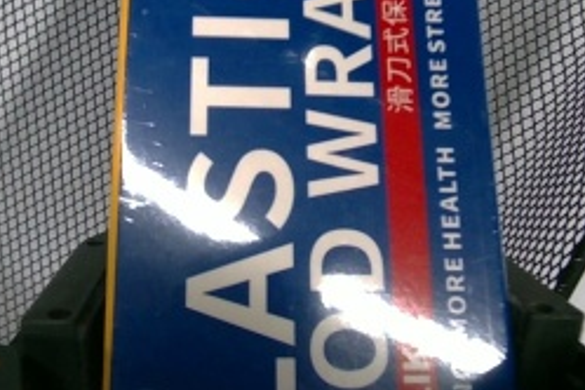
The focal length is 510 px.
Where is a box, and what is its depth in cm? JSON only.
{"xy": [313, 377], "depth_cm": 6.9}
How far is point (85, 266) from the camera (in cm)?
8.8
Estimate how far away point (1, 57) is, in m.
0.184
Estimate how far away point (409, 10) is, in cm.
8.0
